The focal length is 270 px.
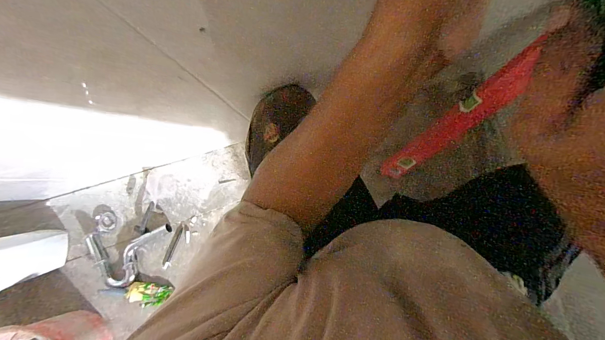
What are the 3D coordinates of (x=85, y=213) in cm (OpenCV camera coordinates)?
(-66.8, 13.3, 84.7)

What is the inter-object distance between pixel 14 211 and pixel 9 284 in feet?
0.76

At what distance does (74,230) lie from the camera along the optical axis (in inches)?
33.28

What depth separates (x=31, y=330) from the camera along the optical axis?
0.73m

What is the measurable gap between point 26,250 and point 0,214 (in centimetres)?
17.9

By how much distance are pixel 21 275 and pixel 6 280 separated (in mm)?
37

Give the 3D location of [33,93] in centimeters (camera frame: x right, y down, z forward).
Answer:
(-63.9, -18.2, 65.3)

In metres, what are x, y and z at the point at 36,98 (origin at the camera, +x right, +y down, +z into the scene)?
(-0.645, -0.174, 0.668)

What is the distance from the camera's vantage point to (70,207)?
842 millimetres

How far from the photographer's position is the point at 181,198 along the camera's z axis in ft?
2.74

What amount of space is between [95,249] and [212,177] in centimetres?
40.2

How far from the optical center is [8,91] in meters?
0.59

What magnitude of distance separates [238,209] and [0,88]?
0.65m

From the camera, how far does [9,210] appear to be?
812mm

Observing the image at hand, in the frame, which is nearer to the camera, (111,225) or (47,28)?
(47,28)

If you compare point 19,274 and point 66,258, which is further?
point 66,258

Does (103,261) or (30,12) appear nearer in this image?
(30,12)

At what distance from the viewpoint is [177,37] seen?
1020mm

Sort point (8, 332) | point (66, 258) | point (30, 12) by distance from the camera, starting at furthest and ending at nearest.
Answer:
point (66, 258) > point (8, 332) > point (30, 12)

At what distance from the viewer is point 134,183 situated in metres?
0.84

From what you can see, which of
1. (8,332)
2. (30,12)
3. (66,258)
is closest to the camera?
(30,12)

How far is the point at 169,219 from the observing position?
83.5 cm

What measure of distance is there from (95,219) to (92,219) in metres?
0.03
